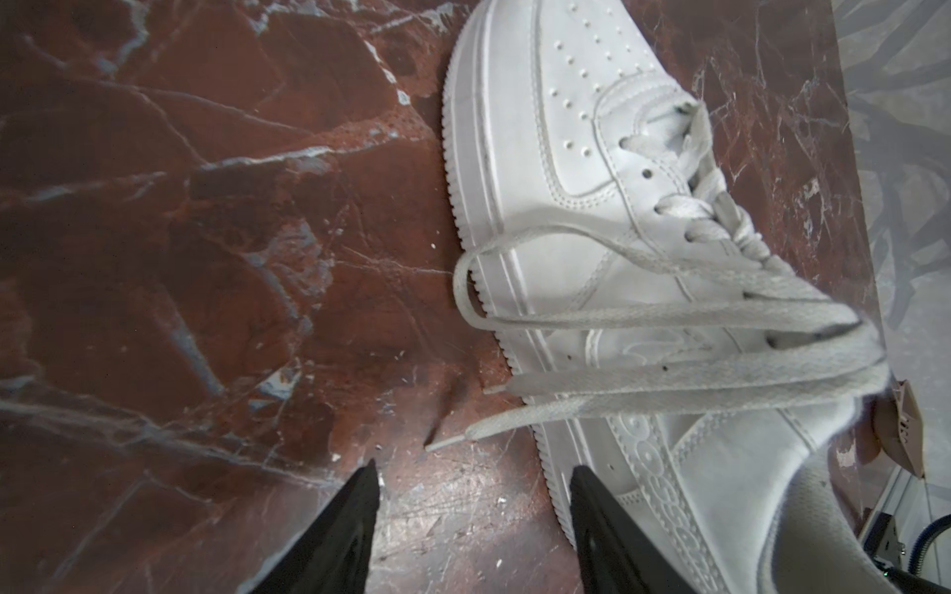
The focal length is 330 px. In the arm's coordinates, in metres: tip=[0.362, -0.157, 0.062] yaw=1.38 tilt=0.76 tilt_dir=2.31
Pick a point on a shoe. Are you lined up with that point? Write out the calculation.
Shoe: at (695, 370)
Where the gripper would land, going straight down: (408, 441)
Error right in the picture: about 0.065 m
Error up in the picture: about 0.030 m
Picture right, in the arm's axes = (cos(yaw), sin(yaw)) = (cos(1.38), sin(1.38)) = (0.190, 0.982)
Picture up, in the arm's axes = (-sin(yaw), cos(yaw)) = (-0.982, 0.190)
Move = error right * picture right + error up * picture up = 0.065 * (0.190, 0.982) + 0.030 * (-0.982, 0.190) = (-0.017, 0.070) m
New position = tip + move = (0.362, -0.157) + (-0.017, 0.070) = (0.345, -0.087) m
Distance to move = sqrt((-0.017)^2 + 0.070^2) = 0.072 m
Lined up (within 0.02 m)? 0.072 >= 0.02, so no
